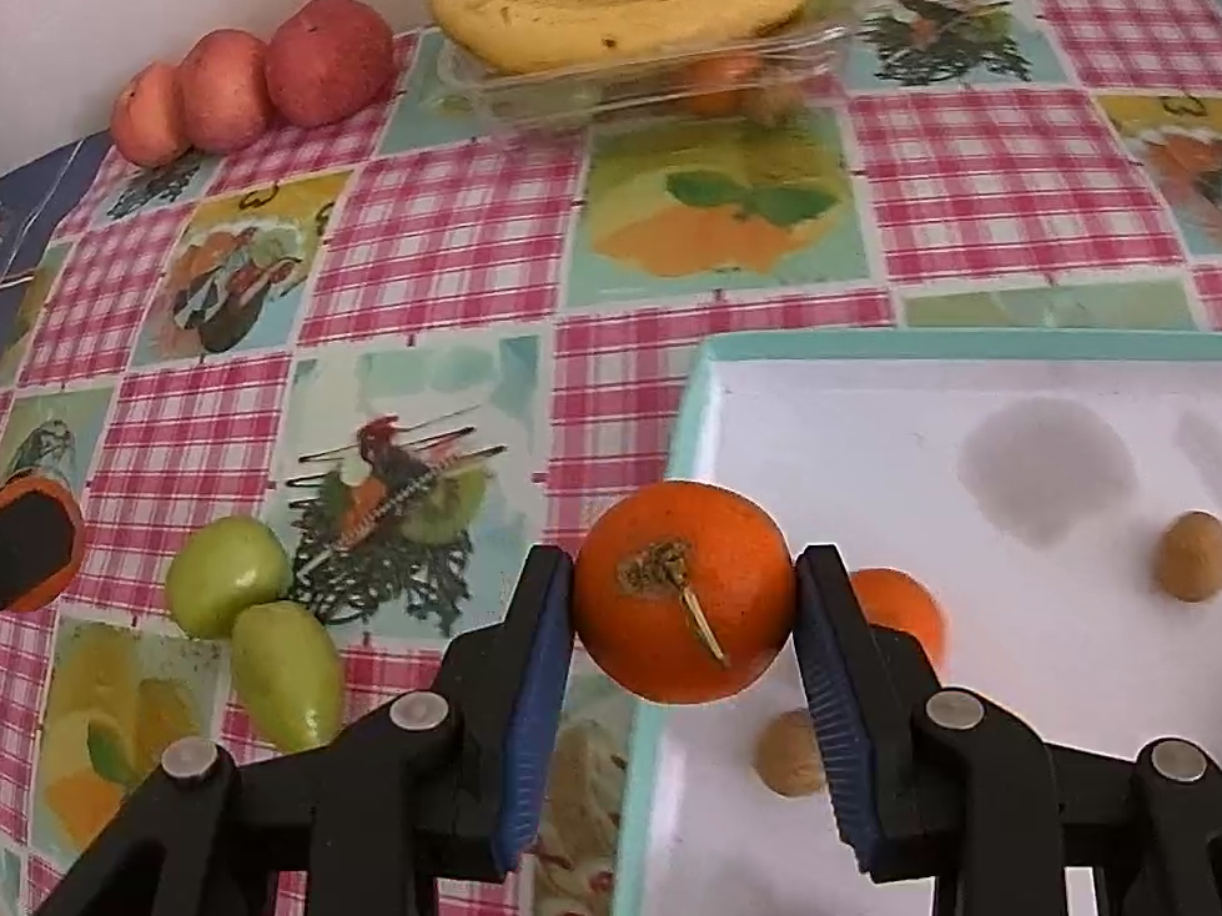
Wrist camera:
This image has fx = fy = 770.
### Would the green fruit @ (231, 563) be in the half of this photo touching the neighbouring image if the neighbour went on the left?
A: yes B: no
A

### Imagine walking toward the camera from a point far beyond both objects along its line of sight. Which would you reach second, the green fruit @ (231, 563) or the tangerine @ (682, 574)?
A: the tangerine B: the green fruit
A

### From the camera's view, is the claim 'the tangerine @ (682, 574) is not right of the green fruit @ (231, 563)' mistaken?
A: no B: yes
B

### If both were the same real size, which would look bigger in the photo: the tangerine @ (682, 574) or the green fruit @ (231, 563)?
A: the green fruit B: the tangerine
B

